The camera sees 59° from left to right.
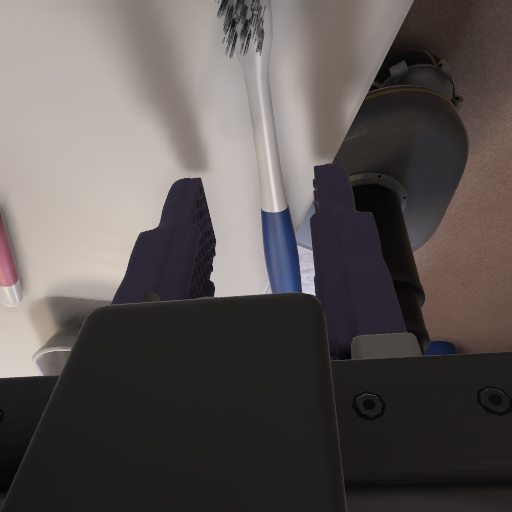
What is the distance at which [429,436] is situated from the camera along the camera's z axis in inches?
2.44

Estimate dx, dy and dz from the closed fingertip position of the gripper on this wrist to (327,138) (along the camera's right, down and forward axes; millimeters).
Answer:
(23, -24, 0)

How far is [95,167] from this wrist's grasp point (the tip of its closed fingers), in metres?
0.065

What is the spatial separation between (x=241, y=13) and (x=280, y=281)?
4.69 inches

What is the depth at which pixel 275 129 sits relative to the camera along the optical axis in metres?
0.151

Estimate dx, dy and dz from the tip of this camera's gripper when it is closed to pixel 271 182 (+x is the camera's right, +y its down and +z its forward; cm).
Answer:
(0.4, -0.9, 0.7)

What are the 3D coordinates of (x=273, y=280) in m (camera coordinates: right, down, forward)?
(0.008, 0.011, 0.209)

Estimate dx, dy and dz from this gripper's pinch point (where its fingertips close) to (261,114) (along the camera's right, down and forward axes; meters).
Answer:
(0.000, -0.028, -0.014)

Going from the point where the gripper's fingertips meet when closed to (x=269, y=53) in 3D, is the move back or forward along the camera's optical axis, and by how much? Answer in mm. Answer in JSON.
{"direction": "back", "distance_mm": 28}

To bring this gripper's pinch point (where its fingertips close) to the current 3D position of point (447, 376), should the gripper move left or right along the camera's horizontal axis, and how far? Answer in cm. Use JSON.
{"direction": "right", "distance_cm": 2.7}

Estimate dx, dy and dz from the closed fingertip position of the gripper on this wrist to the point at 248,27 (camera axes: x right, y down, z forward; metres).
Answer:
(-0.004, -0.042, -0.039)

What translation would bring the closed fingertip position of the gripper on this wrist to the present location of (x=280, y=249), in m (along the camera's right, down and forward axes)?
(0.008, 0.015, 0.033)

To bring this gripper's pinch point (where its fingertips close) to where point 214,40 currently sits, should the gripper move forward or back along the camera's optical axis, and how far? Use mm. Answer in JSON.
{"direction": "back", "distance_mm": 27}

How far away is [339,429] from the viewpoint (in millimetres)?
65

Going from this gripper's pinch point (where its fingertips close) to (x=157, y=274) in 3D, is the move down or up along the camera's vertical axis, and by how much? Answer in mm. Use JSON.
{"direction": "down", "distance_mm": 22}

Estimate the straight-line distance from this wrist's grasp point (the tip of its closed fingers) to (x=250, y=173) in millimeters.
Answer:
20

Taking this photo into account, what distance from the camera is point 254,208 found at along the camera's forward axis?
18.6cm

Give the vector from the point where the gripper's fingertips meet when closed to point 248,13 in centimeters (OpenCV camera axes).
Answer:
(-0.4, -4.7, -3.7)

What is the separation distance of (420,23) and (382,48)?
98.0 centimetres
